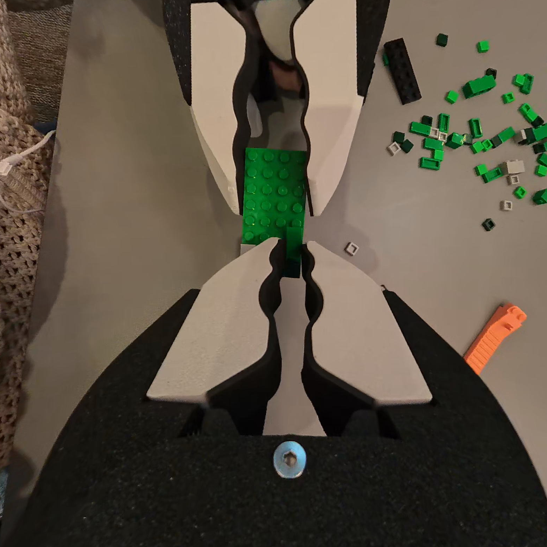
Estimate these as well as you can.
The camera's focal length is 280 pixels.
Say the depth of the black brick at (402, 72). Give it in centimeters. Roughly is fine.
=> 21
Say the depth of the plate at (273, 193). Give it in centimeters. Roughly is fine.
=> 14
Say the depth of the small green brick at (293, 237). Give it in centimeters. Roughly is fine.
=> 14
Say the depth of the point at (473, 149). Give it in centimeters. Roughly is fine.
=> 22
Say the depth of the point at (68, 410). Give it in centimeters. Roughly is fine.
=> 19
